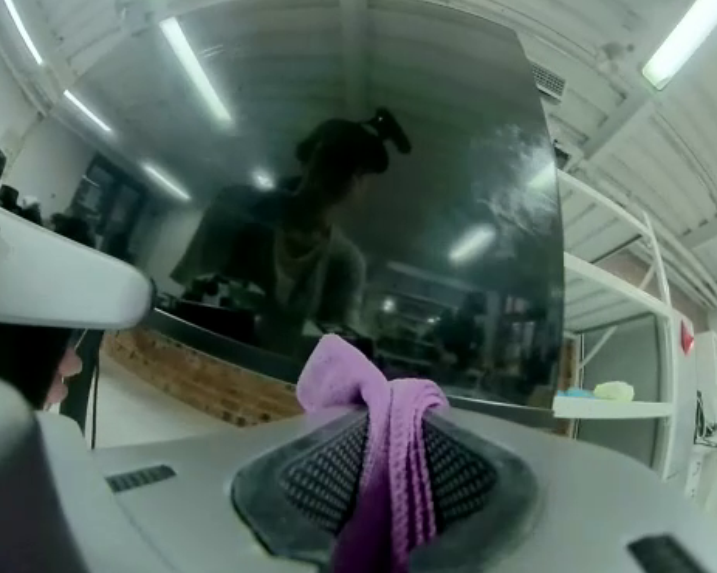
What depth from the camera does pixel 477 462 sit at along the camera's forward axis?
0.055 meters

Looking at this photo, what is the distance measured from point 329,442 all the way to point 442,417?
0.155ft

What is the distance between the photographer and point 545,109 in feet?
3.109

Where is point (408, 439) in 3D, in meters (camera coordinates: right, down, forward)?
(0.019, 0.064, 0.085)

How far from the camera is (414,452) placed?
82 millimetres

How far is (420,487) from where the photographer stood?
7.2 centimetres

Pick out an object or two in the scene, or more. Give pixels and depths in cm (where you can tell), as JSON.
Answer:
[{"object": "purple cloth", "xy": [375, 483], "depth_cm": 7.7}, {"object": "TV screen", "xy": [352, 242]}]

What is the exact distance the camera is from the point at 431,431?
3.33 inches

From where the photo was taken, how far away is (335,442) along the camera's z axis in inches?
2.95

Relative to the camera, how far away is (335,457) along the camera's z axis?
73mm

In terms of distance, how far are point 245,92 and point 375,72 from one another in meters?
0.149

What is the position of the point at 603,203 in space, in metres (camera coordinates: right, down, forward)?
(1.034, -0.370, 0.652)

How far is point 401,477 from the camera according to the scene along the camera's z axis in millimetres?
75

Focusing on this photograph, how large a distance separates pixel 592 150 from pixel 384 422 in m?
2.190
